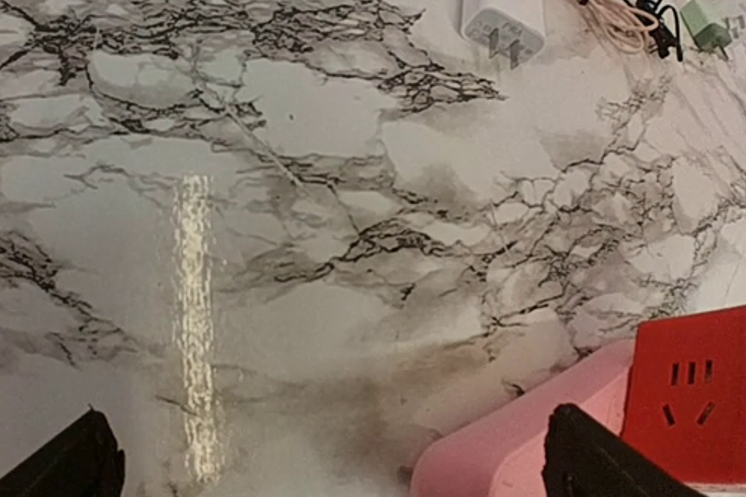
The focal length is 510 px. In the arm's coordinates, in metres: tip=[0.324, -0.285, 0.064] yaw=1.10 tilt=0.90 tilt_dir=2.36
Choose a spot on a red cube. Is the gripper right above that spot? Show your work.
Red cube: at (712, 402)
Where the gripper would land: (262, 426)
Gap right in the image: about 0.124 m
Gap up in the image: about -0.006 m (measured in the arm's xy plane; from this camera angle, the point appears above the landing spot)
Image right, in the arm's axes = (cos(yaw), sin(yaw)) = (cos(1.10), sin(1.10)) = (0.454, 0.891)
Image up, in the arm's axes = (-sin(yaw), cos(yaw)) = (-0.891, 0.454)
Move = gap right * image right + gap up * image up = 0.124 * (0.454, 0.891) + (-0.006) * (-0.891, 0.454) = (0.062, 0.108) m
Goal = tip + move = (0.324, -0.285) + (0.062, 0.108) = (0.386, -0.177) m
Distance to move = sqrt(0.062^2 + 0.108^2) = 0.125 m
Lined up (within 0.02 m)? 0.125 >= 0.02, so no
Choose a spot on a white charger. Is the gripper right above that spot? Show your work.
White charger: at (503, 2)
Where the gripper would land: (262, 426)
Gap right in the image: about 0.102 m
Gap up in the image: about 0.179 m
Image right, in the arm's axes = (cos(yaw), sin(yaw)) = (cos(1.10), sin(1.10)) = (0.454, 0.891)
Image up, in the arm's axes = (-sin(yaw), cos(yaw)) = (-0.891, 0.454)
Move = gap right * image right + gap up * image up = 0.102 * (0.454, 0.891) + 0.179 * (-0.891, 0.454) = (-0.113, 0.172) m
Goal = tip + move = (0.324, -0.285) + (-0.113, 0.172) = (0.211, -0.113) m
Distance to move = sqrt((-0.113)^2 + 0.172^2) = 0.206 m
Lined up (within 0.02 m)? 0.206 >= 0.02, so no
